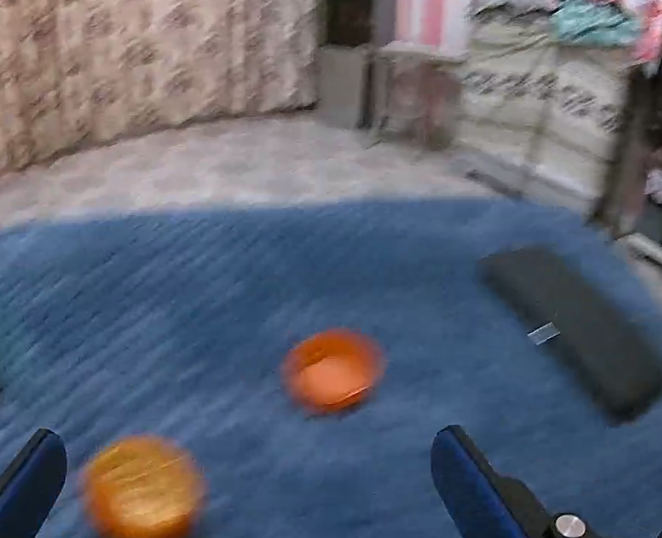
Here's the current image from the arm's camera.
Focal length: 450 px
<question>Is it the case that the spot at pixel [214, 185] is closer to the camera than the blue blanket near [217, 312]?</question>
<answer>No</answer>
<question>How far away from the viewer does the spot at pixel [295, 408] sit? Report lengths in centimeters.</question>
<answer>20cm</answer>
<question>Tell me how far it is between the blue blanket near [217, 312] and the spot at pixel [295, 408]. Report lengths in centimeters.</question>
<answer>8cm</answer>
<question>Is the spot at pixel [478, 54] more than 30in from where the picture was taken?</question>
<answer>Yes</answer>
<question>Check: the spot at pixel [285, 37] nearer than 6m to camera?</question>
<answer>Yes</answer>
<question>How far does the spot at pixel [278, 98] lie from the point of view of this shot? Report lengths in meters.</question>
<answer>2.78m</answer>
